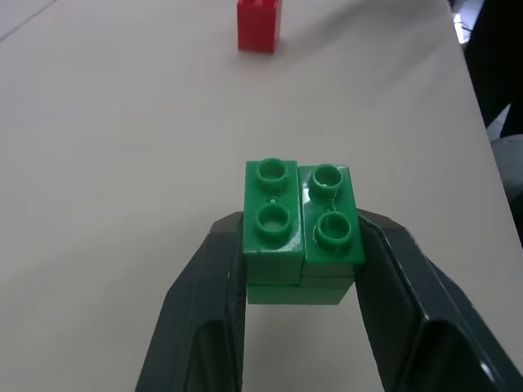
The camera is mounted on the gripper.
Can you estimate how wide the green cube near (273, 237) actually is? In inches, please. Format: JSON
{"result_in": 0.6}
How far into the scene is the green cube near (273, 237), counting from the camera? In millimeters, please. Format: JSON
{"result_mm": 81}
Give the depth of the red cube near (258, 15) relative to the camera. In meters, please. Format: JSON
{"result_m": 0.232}
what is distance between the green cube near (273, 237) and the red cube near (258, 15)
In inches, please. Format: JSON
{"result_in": 8.2}
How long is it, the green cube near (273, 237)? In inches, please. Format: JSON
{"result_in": 1.4}
